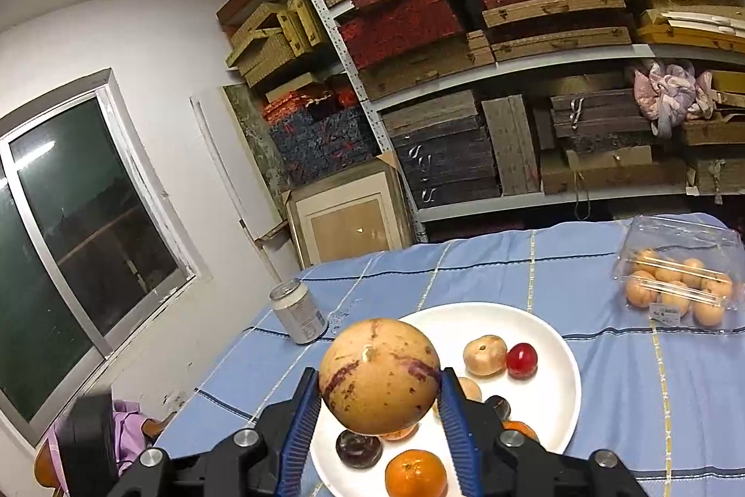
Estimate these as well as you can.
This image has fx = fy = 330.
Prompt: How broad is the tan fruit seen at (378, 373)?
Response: about 42 millimeters

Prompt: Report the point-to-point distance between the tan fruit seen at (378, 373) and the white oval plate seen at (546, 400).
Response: about 222 millimeters

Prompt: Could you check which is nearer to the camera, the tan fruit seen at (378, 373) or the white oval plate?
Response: the tan fruit

